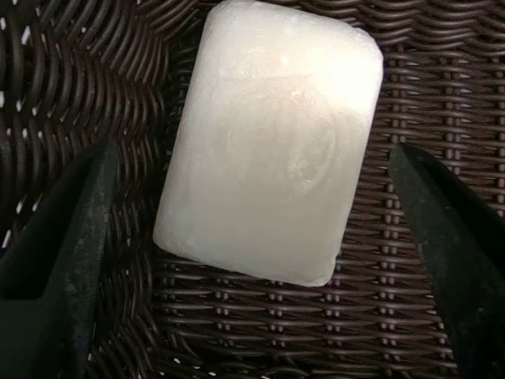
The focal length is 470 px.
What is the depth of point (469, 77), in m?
0.182
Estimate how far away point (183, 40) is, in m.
0.183
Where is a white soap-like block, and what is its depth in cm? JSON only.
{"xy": [272, 141], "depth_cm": 14.7}
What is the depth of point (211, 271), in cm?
18.3
